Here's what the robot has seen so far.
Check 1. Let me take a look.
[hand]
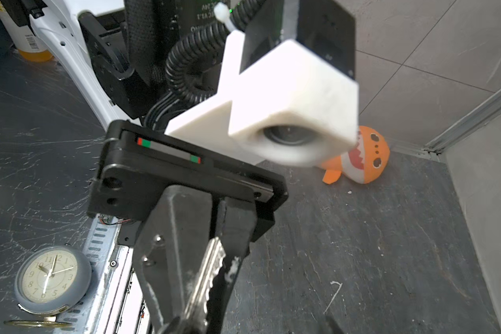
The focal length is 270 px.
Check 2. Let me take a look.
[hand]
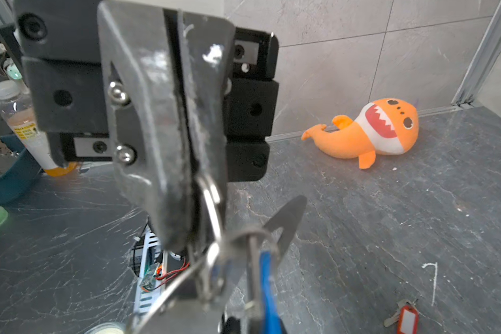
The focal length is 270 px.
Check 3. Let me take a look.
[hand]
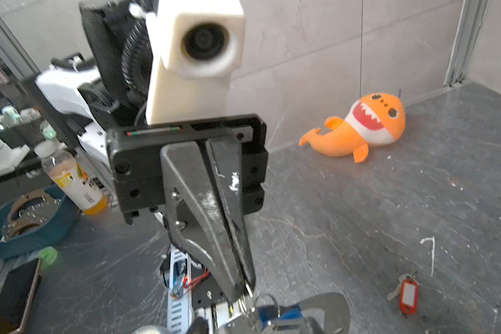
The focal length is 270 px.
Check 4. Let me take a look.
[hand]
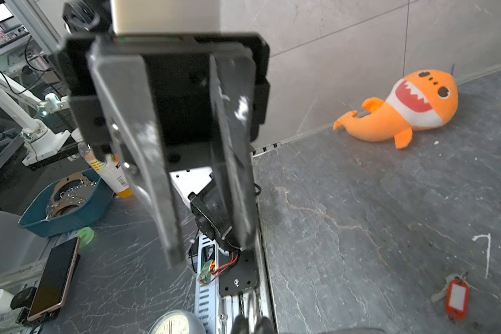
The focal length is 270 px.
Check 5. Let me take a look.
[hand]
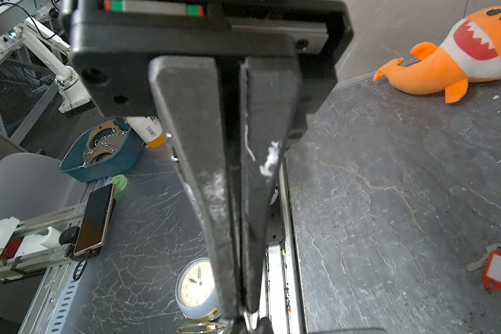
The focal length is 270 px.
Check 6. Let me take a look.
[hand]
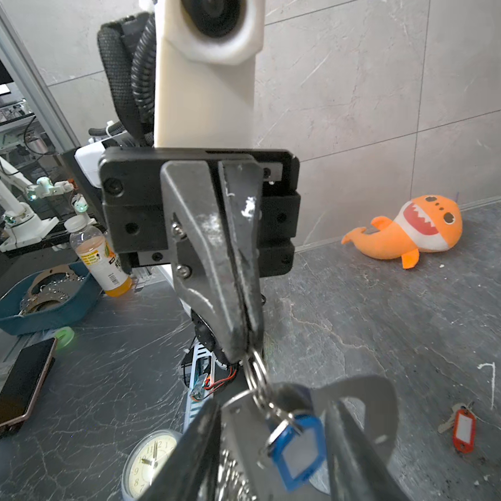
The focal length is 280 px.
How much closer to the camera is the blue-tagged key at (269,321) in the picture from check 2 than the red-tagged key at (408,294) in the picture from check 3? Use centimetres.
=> 30.5 centimeters.
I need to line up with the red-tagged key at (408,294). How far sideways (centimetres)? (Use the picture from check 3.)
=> 23.0 centimeters right.
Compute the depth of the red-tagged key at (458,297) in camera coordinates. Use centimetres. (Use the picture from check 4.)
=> 34.5 centimeters.
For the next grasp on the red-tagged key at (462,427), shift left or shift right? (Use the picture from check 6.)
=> Right.
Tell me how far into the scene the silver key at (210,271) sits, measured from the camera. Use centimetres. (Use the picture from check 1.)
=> 11.0 centimeters.
